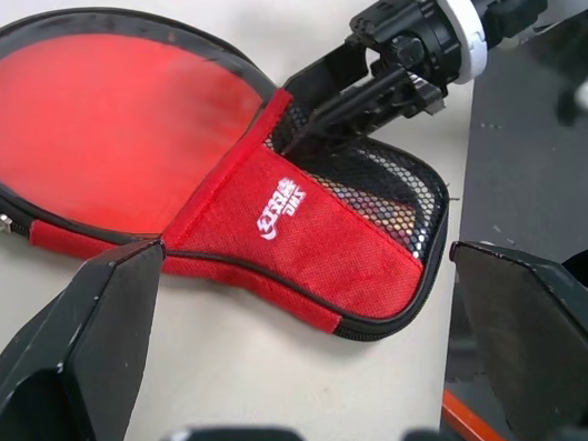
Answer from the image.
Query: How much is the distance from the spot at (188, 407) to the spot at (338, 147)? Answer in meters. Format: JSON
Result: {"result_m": 0.147}
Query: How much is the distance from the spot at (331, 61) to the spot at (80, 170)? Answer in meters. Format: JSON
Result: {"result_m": 0.155}
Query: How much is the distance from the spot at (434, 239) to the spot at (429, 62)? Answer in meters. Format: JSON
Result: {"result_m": 0.088}
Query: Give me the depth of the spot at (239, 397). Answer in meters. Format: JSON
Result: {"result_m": 0.187}
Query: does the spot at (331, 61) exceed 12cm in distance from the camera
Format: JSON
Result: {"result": true}
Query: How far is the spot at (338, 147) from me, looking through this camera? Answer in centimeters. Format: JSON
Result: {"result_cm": 23.8}
